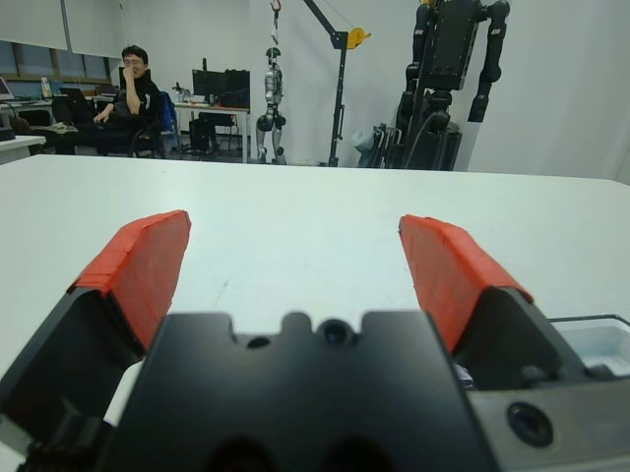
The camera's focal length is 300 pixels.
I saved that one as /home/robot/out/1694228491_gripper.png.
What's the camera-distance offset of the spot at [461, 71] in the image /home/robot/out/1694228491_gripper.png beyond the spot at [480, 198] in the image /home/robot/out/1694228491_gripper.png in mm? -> Approximately 953 millimetres.
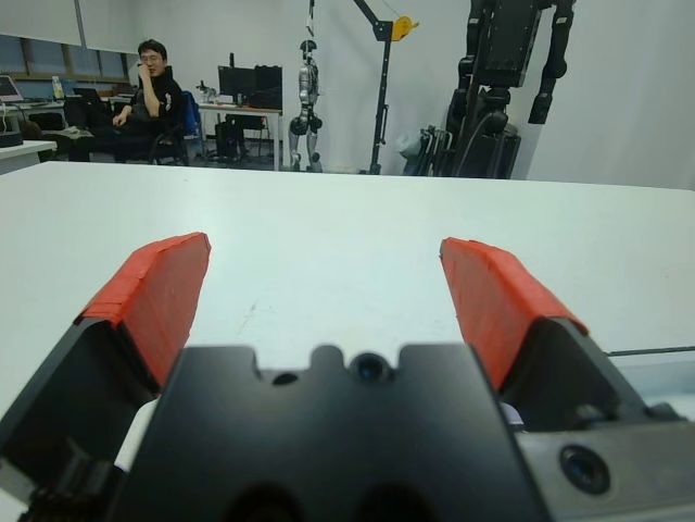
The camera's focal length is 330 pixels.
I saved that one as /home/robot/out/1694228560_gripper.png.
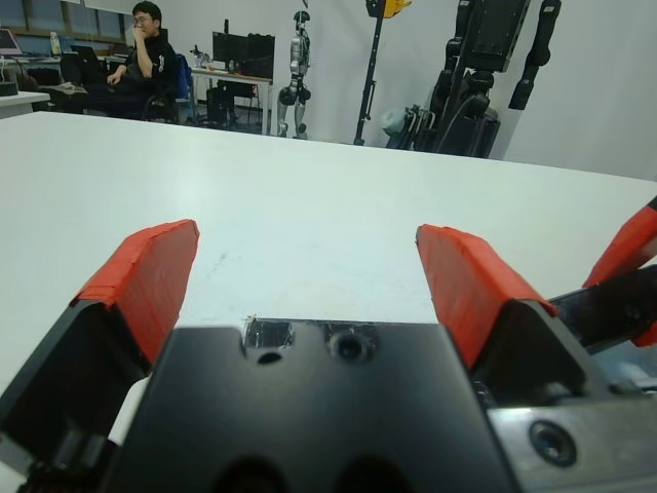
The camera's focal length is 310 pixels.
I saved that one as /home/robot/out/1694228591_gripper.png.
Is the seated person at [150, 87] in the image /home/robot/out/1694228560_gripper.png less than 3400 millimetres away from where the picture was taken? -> Yes.
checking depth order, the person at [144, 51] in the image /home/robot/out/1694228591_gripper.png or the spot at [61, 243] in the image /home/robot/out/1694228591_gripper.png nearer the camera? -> The spot at [61, 243] in the image /home/robot/out/1694228591_gripper.png.
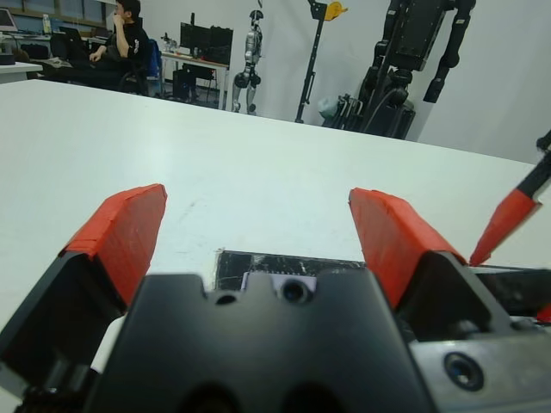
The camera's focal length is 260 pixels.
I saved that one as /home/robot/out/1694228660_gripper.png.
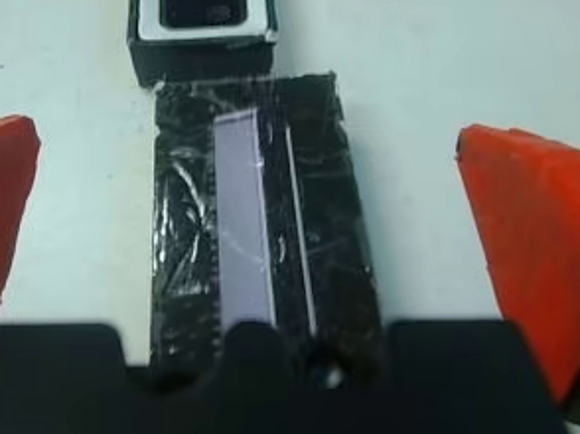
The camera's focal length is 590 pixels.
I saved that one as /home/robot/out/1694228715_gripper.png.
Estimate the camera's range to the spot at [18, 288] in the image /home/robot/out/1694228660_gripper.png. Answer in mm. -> Approximately 132 millimetres.
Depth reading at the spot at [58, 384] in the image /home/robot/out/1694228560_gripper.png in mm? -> Approximately 61 millimetres.
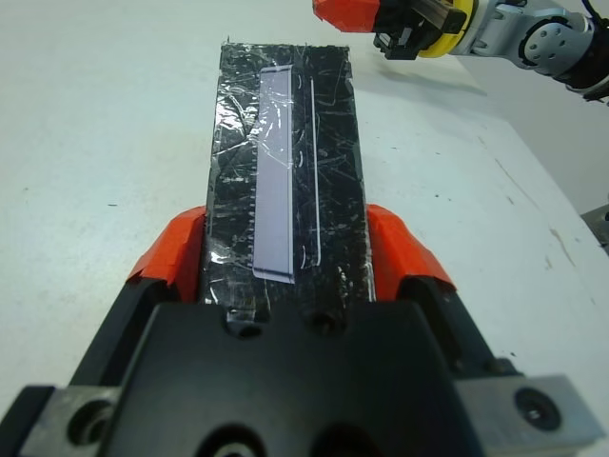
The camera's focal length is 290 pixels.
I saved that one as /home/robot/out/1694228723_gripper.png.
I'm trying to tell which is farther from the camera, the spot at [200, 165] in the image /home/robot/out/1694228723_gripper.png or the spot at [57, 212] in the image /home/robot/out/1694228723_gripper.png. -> The spot at [200, 165] in the image /home/robot/out/1694228723_gripper.png.
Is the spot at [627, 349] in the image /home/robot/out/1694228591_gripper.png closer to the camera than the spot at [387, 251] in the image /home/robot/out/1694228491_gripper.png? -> Yes.
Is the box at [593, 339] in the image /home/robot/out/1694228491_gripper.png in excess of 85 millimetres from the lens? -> Yes.
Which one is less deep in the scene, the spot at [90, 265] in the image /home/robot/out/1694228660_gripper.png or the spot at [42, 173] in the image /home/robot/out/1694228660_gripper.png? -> The spot at [90, 265] in the image /home/robot/out/1694228660_gripper.png.
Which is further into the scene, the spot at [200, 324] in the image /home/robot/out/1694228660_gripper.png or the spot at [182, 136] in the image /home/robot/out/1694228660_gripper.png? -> The spot at [182, 136] in the image /home/robot/out/1694228660_gripper.png.
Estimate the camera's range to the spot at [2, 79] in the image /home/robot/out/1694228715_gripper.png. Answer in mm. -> Approximately 198 millimetres.
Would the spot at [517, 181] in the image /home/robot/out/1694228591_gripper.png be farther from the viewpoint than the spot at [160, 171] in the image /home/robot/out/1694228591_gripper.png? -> Yes.
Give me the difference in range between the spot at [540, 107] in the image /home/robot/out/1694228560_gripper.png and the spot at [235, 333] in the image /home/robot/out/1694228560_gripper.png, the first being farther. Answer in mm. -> Approximately 1388 millimetres.
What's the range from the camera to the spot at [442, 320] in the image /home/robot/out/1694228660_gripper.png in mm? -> Approximately 71 millimetres.
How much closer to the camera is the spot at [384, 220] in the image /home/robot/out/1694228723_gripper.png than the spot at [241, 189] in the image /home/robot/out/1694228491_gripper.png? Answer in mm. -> 377 millimetres.
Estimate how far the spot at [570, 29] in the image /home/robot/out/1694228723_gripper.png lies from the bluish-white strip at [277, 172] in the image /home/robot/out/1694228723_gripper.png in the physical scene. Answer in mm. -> Approximately 307 millimetres.
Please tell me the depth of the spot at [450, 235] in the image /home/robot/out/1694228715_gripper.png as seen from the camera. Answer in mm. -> Approximately 178 millimetres.
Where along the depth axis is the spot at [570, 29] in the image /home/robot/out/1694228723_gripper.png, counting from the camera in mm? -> Approximately 225 millimetres.
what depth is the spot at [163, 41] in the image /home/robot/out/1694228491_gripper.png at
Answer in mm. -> Approximately 3345 millimetres.
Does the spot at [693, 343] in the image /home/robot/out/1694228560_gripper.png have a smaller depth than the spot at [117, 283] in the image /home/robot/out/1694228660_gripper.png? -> No.
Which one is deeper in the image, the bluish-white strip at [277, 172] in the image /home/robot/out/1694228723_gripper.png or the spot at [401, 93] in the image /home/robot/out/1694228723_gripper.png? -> The spot at [401, 93] in the image /home/robot/out/1694228723_gripper.png.
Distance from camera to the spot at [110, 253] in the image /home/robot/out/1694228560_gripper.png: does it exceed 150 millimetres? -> Yes.
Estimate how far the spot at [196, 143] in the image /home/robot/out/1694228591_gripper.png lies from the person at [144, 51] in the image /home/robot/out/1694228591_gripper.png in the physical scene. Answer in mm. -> Approximately 2240 millimetres.
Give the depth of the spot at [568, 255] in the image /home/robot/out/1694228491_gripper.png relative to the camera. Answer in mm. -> Approximately 319 millimetres.
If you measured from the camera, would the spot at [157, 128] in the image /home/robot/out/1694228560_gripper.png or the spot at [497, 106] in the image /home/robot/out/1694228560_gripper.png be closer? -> The spot at [497, 106] in the image /home/robot/out/1694228560_gripper.png.
